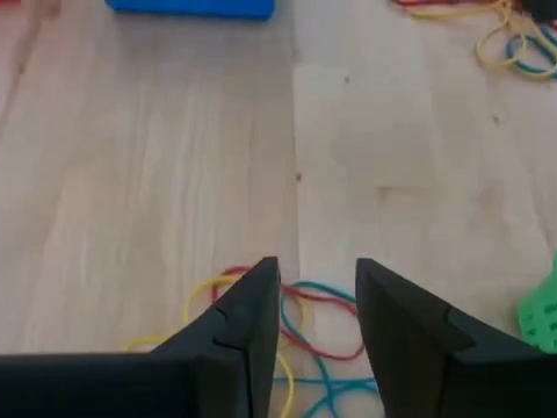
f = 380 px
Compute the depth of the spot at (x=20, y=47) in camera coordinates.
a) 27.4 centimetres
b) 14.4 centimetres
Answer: a
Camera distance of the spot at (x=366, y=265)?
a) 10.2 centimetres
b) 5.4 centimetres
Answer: a
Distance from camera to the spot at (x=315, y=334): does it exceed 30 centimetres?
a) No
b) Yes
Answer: a
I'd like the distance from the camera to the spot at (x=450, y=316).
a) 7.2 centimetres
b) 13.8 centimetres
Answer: a
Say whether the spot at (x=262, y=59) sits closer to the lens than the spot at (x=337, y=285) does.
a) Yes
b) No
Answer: b
